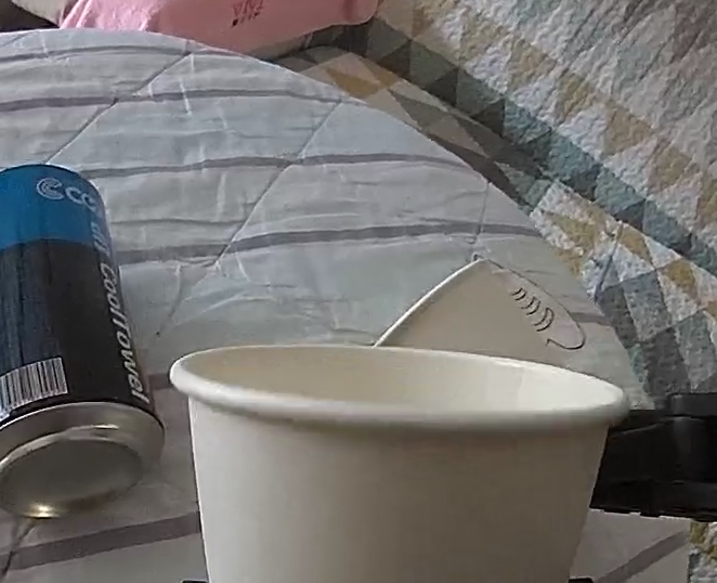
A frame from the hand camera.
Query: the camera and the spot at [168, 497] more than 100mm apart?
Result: Yes
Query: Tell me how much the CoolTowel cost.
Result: I can't tell from the photo what the CoolTowel cost.
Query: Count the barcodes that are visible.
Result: There is one barcode visible.
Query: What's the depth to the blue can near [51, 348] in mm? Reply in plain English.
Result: 175mm from the camera.
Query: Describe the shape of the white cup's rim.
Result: The white cup's rim is round, and looks like an oval from this angle.
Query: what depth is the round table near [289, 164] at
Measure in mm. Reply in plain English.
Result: 360mm from the camera.
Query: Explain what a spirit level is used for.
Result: A spirit level is used to check whether a surface is perfectly horizontal or vertical.
